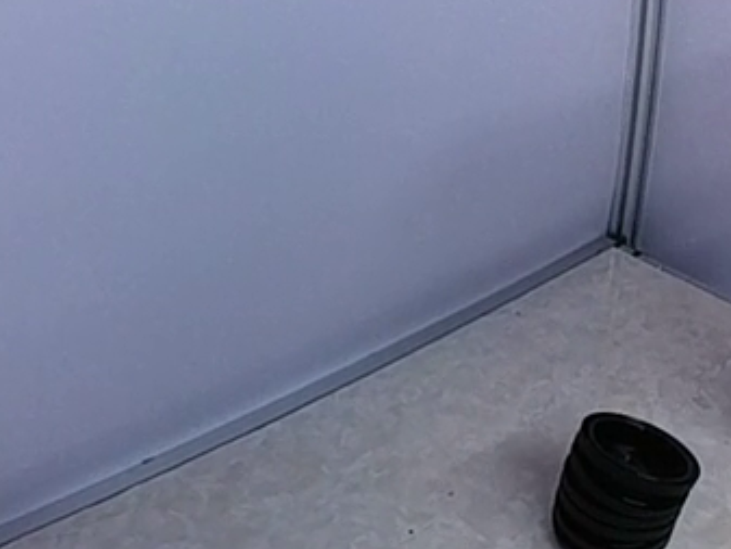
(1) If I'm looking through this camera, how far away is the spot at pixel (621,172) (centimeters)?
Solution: 92.5 cm.
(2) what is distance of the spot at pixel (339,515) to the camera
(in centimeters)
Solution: 56.0 cm.
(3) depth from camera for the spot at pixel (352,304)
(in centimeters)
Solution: 71.4 cm.
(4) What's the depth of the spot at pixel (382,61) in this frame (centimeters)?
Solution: 62.2 cm.
